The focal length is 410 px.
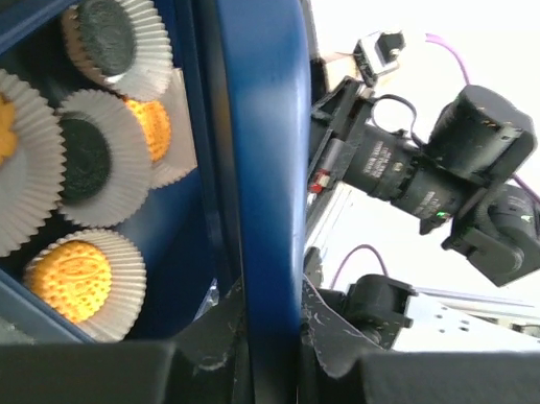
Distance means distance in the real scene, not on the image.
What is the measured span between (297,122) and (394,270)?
83.3 cm

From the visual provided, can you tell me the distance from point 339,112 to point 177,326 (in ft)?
0.700

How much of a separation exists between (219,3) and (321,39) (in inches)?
23.89

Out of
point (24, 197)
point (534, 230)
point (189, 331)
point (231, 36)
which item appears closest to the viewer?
point (231, 36)

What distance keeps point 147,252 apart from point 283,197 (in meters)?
0.254

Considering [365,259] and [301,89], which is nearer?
[301,89]

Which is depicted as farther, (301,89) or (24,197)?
(24,197)

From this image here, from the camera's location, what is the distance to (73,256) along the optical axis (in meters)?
0.236

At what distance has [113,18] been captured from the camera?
10.08 inches

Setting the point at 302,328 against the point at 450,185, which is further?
the point at 450,185

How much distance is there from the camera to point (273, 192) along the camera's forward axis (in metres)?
0.067

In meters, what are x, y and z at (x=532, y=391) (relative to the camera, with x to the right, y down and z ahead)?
(0.021, 0.015, 0.030)

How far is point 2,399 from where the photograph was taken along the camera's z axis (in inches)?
1.21

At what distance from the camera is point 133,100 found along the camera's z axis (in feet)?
0.882

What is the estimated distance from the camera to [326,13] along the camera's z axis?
2.023ft

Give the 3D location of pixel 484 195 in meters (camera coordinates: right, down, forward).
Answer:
(0.176, -0.005, 0.328)

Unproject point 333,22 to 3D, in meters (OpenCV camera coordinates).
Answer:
(0.096, -0.270, 0.620)

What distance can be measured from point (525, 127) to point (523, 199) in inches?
3.30

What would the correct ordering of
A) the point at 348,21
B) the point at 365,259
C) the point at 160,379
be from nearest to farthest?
the point at 160,379 → the point at 348,21 → the point at 365,259

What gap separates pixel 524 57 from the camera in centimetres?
54.3

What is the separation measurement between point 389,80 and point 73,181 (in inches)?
10.59

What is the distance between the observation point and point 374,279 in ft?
1.603

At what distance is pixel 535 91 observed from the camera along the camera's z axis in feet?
1.828
